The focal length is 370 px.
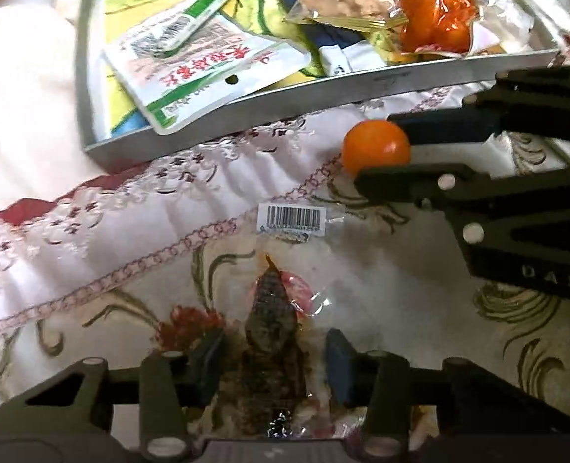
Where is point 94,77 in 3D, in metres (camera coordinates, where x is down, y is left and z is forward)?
(-0.112, 0.134, 0.221)

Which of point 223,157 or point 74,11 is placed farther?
point 74,11

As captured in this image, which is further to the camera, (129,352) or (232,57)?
(232,57)

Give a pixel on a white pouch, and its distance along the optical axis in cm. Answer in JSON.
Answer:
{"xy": [198, 75], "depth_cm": 20.0}

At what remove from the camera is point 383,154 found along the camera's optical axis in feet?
0.53

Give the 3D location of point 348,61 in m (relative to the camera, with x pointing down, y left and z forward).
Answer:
(-0.111, -0.042, 0.219)

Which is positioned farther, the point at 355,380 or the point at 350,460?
the point at 355,380

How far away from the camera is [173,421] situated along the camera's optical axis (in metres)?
0.06

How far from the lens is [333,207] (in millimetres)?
195

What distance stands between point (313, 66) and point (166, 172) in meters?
0.12

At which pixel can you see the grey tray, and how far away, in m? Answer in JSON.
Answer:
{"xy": [322, 93], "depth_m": 0.206}

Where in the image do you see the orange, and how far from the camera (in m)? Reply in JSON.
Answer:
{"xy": [372, 140], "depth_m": 0.164}

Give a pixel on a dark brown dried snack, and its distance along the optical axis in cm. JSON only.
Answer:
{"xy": [273, 328], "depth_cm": 15.7}

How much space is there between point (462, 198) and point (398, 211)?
7.1 cm

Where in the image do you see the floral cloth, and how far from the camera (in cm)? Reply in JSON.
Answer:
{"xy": [74, 254], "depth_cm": 17.7}

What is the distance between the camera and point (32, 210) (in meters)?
0.19

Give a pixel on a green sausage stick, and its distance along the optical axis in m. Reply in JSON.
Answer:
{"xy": [218, 1], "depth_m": 0.238}

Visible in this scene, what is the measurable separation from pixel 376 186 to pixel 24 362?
20.0 centimetres

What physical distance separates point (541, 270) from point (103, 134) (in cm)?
23.8

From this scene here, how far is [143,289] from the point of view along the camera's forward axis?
6.60 inches

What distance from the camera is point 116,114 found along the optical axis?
224 mm

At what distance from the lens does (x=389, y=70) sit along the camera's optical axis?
0.20m

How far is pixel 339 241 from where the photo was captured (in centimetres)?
18.5
